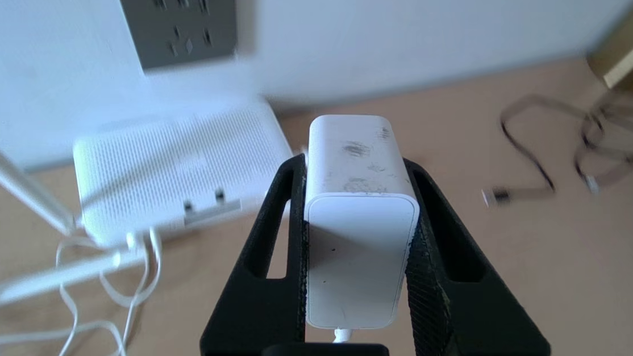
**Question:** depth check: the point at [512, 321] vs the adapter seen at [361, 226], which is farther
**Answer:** the adapter seen at [361, 226]

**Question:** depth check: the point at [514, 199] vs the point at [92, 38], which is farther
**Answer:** the point at [514, 199]

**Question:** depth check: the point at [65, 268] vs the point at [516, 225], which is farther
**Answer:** the point at [516, 225]

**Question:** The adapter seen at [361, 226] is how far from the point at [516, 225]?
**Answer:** 42 centimeters

